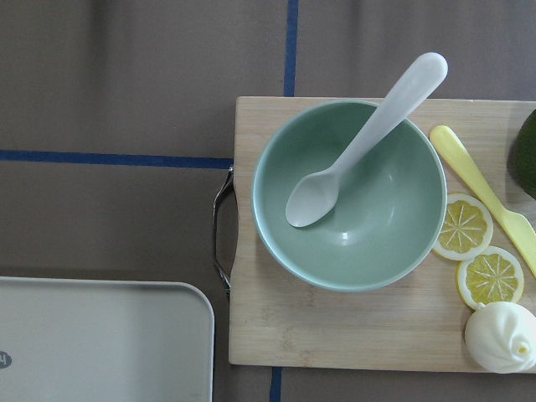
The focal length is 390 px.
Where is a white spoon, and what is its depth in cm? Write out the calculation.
Position in the image: (369, 138)
Edge pixels: (289, 222), (445, 60)
Size in the image = √((445 - 289)² + (222 - 60)²) = 225 px
True size ≈ 16.0 cm
Depth = focal length · true size / size in the image = 390 · 16.0 / 225 = 27.7 cm
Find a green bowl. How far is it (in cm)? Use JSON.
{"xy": [378, 217], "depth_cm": 31.6}
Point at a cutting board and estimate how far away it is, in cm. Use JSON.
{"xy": [335, 335], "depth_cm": 33.9}
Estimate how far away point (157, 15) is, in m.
0.370
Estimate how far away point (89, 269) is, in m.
0.363
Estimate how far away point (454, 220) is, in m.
0.342
